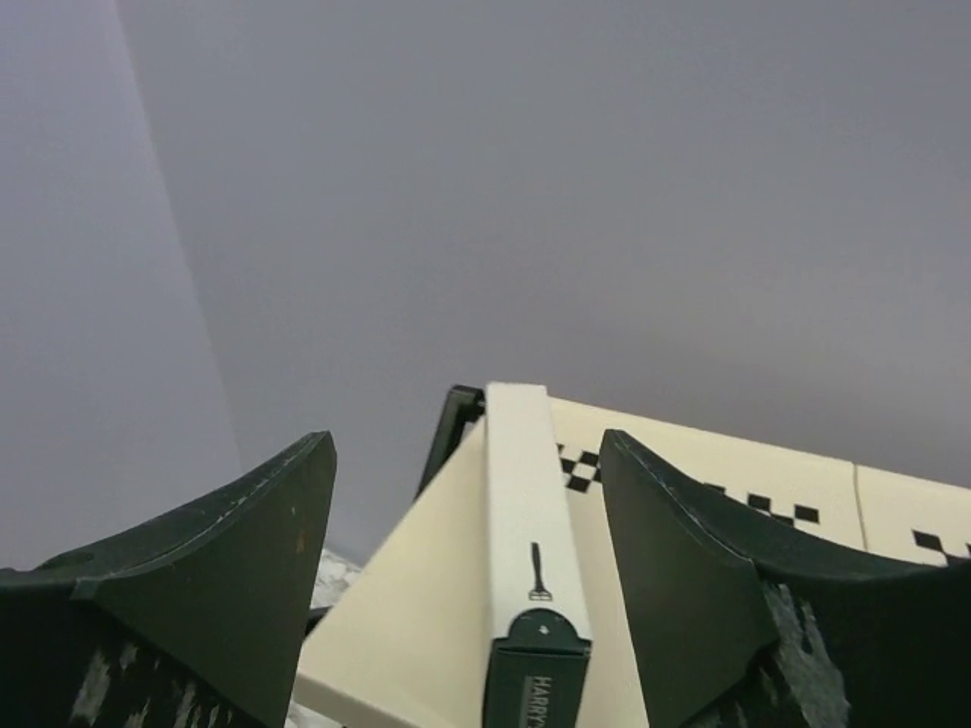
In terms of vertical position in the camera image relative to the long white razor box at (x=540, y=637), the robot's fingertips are further up.
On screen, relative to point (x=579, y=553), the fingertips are higher.
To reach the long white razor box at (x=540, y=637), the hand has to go right.
